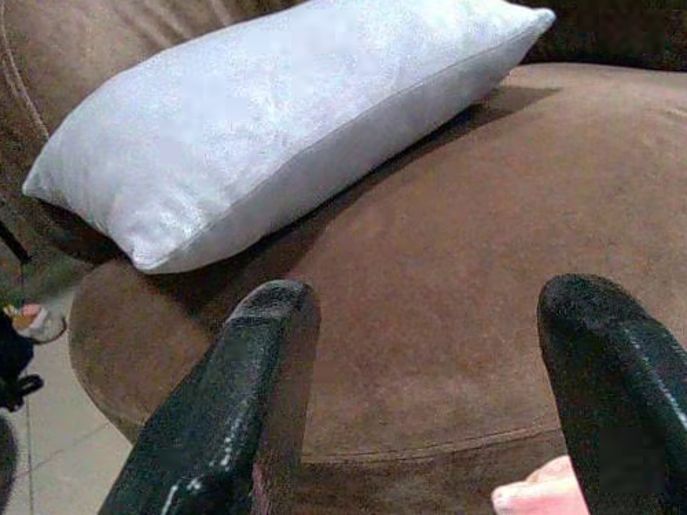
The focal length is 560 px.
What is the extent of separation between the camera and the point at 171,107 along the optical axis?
0.399 metres

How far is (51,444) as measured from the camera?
945 mm

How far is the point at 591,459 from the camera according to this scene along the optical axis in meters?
0.081

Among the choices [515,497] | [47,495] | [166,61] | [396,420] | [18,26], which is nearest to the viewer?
[515,497]

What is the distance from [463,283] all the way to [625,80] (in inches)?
13.48

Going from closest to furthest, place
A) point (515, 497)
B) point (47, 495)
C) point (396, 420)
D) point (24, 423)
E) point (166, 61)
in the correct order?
point (515, 497) < point (396, 420) < point (166, 61) < point (47, 495) < point (24, 423)

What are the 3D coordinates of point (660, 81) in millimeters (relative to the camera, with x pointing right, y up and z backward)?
(317, 176, -541)

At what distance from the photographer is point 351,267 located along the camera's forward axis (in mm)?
412

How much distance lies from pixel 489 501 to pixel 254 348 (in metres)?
0.346

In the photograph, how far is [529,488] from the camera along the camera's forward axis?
287mm

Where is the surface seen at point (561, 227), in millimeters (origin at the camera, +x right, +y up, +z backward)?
(153, 21, -387)

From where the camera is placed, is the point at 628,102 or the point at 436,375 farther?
the point at 628,102

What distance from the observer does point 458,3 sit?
1.559 ft

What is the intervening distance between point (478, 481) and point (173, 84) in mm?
349

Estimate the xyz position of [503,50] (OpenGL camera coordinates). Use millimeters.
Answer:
(139, 180, -480)

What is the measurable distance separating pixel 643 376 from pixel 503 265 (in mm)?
319

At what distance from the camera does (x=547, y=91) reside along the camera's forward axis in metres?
0.570

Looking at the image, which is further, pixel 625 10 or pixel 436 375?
pixel 625 10

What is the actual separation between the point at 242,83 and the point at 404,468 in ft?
0.940

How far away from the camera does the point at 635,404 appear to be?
0.065m

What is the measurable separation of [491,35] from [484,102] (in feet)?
0.372

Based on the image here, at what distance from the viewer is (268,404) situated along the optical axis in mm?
66
